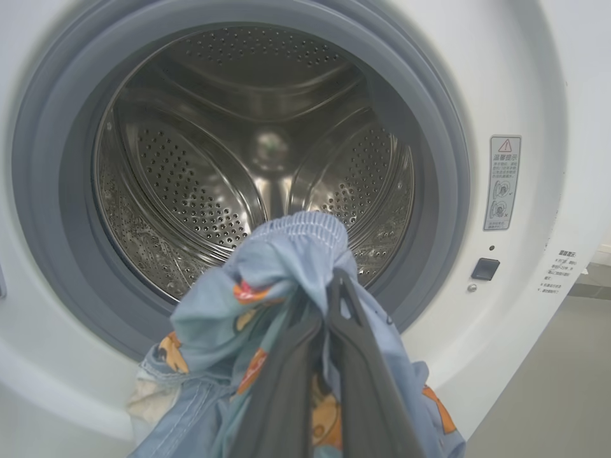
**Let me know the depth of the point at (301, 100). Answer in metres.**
0.449 m

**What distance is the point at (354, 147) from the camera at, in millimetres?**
510 mm

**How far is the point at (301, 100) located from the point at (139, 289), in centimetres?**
31.8 cm

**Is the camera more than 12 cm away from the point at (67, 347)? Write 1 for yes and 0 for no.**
1

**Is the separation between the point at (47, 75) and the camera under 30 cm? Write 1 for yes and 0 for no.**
1

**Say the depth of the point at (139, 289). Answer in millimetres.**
304 mm

